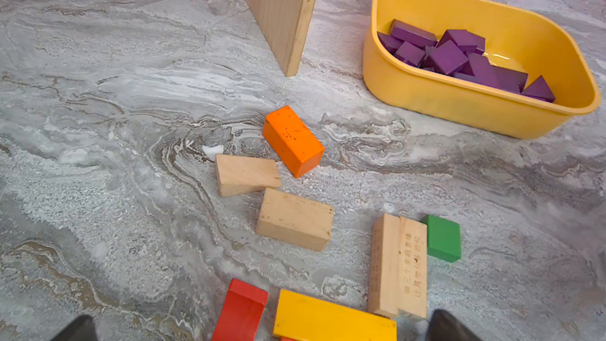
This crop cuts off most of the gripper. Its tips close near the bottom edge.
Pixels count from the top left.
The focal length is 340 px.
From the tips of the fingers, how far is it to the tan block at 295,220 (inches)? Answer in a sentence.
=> From the end effector fingertips to the tan block at 295,220 it is 7.1 inches.
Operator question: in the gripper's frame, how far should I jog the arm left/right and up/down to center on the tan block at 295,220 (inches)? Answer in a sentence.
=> To center the tan block at 295,220 on the tool axis, the gripper moves 1.0 inches to the right and 3.6 inches down.
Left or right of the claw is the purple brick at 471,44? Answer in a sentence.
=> Horizontally, the purple brick at 471,44 is offset from the gripper to the right.
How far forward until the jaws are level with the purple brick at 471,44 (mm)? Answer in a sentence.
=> Along the gripper's pointing direction, the purple brick at 471,44 lies ahead of the fingertips by 347 millimetres.
